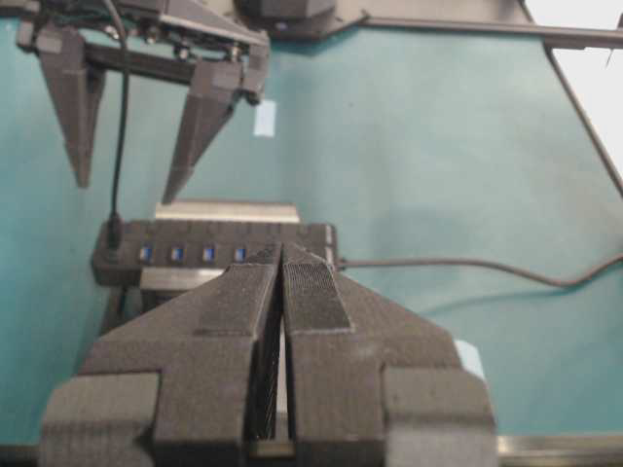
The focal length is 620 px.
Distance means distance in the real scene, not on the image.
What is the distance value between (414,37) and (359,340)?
698 mm

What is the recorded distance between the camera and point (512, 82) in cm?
66.9

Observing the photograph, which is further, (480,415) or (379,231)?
(379,231)

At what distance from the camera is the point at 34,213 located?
49.3 cm

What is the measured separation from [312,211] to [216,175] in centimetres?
9.2

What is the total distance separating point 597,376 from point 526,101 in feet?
1.078

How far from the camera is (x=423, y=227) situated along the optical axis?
506 mm

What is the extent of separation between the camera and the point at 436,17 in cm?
76.4

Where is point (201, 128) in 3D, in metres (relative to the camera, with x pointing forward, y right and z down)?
(0.330, -0.052, -0.054)

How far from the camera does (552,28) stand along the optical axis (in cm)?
74.9

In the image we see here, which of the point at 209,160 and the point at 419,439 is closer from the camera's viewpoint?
the point at 419,439

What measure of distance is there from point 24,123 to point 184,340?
559mm

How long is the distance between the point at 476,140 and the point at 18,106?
441 millimetres

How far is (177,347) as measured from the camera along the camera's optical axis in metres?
0.082

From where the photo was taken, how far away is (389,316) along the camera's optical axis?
3.77 inches

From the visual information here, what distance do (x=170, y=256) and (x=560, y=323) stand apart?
278 millimetres

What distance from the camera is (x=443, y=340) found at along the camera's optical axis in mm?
84

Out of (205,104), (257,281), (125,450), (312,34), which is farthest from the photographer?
(312,34)

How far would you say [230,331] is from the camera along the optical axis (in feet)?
0.286

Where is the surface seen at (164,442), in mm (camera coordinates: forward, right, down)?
(70, -15, 24)

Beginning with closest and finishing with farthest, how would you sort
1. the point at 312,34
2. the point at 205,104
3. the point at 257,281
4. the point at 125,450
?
the point at 125,450 < the point at 257,281 < the point at 205,104 < the point at 312,34

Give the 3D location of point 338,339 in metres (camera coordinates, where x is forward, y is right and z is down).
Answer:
(0.085, 0.005, 0.015)

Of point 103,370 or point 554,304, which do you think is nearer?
point 103,370
